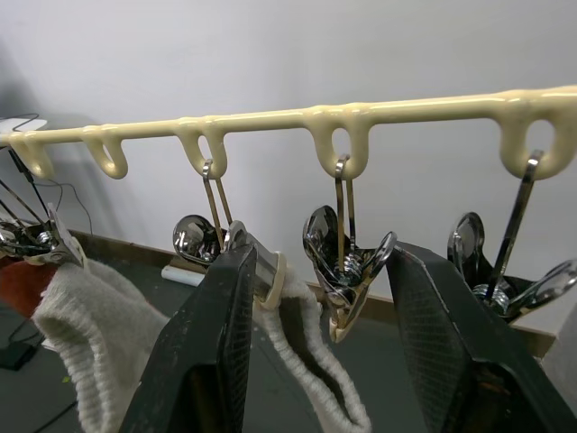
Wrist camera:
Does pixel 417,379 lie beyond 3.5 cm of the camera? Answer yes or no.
yes

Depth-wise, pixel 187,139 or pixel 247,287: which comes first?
pixel 247,287

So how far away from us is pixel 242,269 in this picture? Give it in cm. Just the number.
8.3

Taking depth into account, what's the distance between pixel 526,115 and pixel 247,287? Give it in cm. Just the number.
7.6

